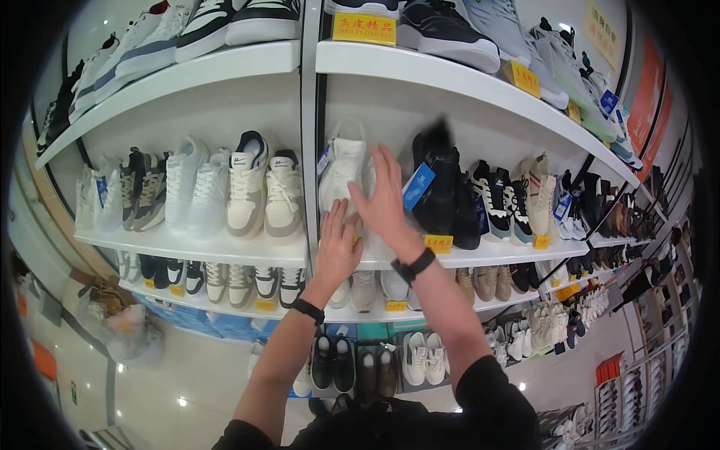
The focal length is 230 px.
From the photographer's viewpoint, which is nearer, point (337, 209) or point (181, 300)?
point (337, 209)

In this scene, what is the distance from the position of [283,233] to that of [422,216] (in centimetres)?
31.0

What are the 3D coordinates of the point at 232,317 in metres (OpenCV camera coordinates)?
(-0.581, 0.425, 0.887)

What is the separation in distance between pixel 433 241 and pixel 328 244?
23.8 centimetres

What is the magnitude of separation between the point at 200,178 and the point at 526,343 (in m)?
1.606

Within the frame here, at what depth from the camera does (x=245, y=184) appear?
0.450m

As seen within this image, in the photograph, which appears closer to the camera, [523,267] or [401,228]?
[401,228]

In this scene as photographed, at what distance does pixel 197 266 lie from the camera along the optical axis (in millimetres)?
736

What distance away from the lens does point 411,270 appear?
0.379m

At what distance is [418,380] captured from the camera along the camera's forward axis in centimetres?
84.1

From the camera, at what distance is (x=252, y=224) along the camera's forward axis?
47.6 centimetres

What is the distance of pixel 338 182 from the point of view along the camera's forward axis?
465 millimetres

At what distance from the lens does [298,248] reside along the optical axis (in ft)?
1.616

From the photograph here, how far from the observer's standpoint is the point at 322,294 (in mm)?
426

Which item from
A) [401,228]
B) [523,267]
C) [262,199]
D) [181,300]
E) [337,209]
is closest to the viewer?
[401,228]

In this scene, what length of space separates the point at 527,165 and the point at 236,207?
86.6 cm

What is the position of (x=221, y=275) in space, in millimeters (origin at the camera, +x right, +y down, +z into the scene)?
(-507, 183, 732)

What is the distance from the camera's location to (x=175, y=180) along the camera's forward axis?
43.5 cm

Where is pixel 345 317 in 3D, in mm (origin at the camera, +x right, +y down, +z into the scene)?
(-44, 344, 816)

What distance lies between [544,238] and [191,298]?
4.272ft

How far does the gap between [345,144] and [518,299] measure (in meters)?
1.001

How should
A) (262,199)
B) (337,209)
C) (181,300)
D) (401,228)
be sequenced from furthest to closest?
1. (181,300)
2. (262,199)
3. (337,209)
4. (401,228)
